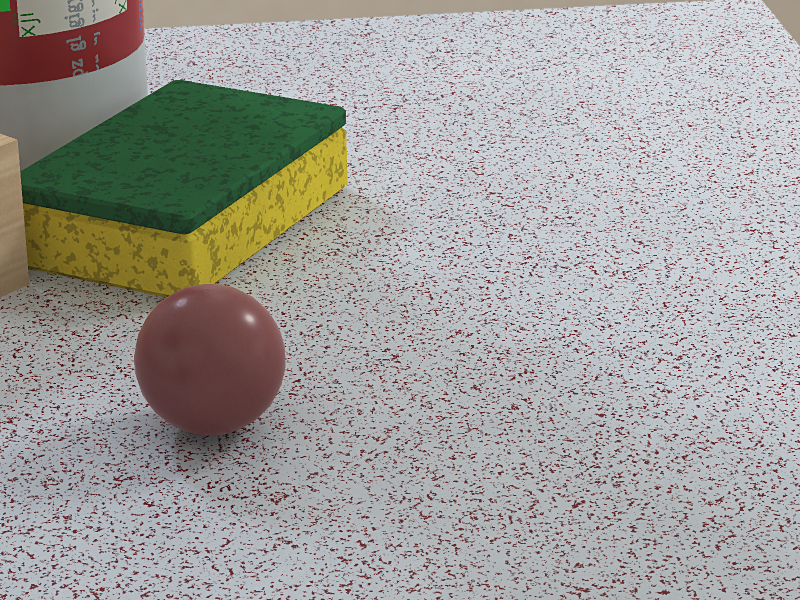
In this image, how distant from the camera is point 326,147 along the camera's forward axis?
2.597ft

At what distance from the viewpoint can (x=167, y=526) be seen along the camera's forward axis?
61.4cm

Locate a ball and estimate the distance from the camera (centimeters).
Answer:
(209,359), 63.4 centimeters

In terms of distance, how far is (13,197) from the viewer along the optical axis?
0.732 meters

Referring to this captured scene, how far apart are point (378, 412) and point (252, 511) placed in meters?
0.061

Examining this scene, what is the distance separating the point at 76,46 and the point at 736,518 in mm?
290

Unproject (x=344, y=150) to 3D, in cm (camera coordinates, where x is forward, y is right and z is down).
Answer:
(80.4, -1.8, -4.8)

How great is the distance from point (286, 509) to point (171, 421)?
0.045 m

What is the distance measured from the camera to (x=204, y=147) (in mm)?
770

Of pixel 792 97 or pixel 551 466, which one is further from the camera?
pixel 792 97

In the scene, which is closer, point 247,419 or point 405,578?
point 405,578

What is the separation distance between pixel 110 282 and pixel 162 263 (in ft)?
0.069

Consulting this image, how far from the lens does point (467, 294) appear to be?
0.736m

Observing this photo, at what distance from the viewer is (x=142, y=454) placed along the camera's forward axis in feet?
2.127

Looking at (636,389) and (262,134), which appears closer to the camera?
(636,389)

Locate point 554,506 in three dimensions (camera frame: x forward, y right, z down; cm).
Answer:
(62.1, 3.9, 5.2)

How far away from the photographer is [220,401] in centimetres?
63.7

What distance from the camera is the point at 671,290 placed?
73.7 cm
